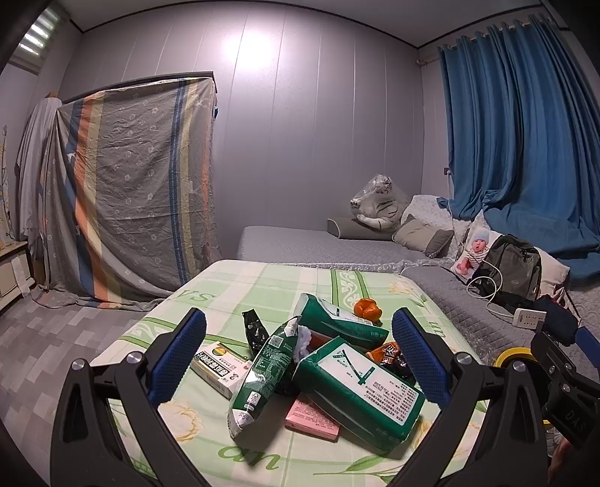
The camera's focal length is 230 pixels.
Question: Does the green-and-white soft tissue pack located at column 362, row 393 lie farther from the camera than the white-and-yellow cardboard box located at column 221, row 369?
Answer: No.

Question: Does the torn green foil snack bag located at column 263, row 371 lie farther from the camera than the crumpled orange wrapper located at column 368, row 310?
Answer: No.

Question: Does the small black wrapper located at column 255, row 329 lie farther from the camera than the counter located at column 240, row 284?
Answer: No.

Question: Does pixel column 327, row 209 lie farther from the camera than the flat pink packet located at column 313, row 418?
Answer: Yes.

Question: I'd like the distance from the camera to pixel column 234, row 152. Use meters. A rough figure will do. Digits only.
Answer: 1.85

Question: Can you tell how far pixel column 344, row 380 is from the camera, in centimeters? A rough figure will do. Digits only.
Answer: 22

